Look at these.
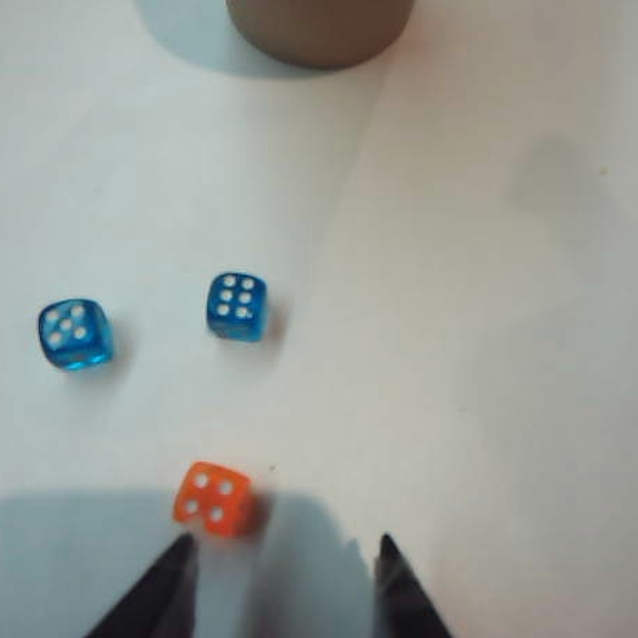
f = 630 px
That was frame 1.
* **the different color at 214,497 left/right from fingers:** Left 1.6 cm
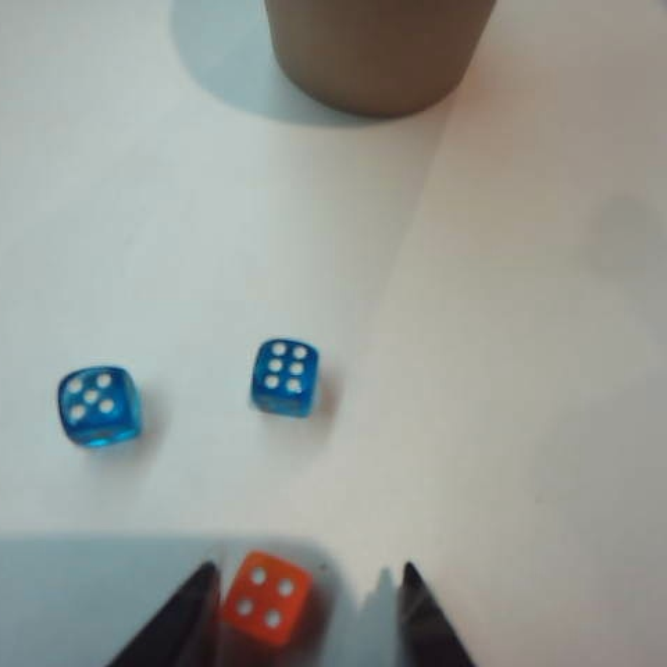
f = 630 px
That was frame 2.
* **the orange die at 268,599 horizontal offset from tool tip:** Left 0.7 cm
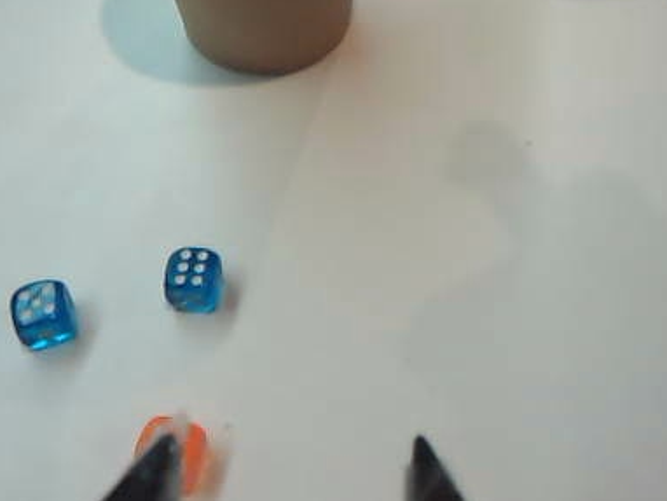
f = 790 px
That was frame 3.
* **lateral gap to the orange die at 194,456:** Left 2.7 cm
